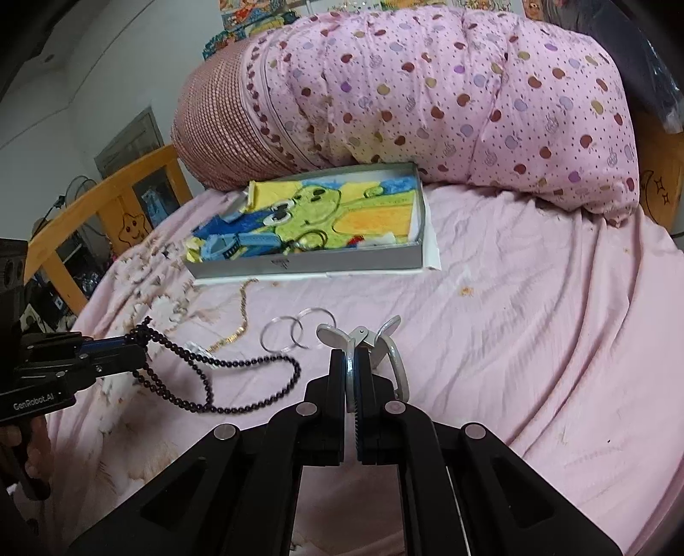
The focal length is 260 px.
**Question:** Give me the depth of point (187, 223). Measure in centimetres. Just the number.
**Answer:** 53.8

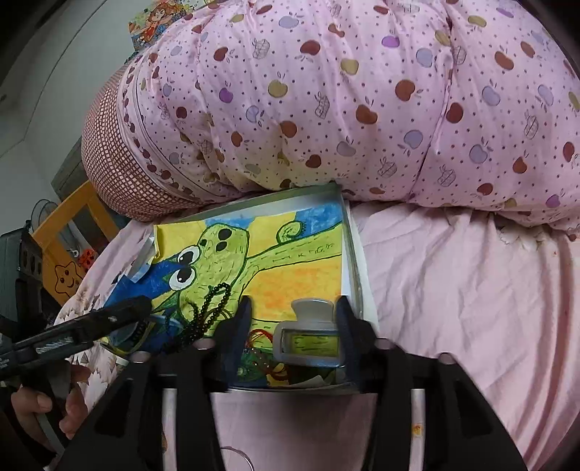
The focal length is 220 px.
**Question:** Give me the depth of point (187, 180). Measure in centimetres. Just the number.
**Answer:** 31.6

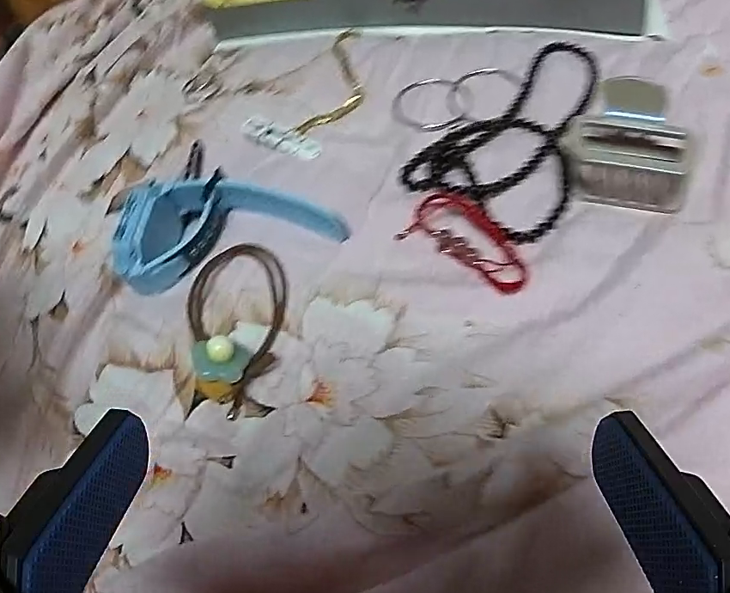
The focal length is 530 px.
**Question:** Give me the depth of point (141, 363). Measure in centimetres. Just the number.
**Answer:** 22.9

